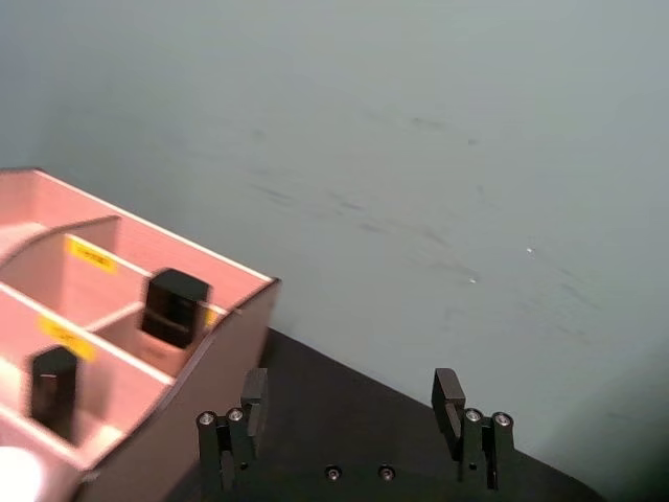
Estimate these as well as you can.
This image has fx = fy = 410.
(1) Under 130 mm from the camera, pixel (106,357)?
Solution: no
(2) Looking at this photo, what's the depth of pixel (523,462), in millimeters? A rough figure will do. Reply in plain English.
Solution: Pixel (523,462) appears at a camera distance of 422 mm.
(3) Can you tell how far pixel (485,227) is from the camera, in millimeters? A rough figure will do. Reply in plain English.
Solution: Measured from the camera, pixel (485,227) is 413 mm away.
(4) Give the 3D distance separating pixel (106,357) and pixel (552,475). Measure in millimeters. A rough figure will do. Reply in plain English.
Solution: Taking depth into account, pixel (106,357) and pixel (552,475) are 432 mm apart.
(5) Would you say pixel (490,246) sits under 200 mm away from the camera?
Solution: no
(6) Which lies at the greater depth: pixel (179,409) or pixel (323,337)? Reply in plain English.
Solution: Given pixel (179,409) and pixel (323,337), the farther one from the lens is pixel (323,337).
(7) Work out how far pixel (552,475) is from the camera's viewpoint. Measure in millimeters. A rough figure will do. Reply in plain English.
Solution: The distance between the lens and pixel (552,475) is 416 mm.
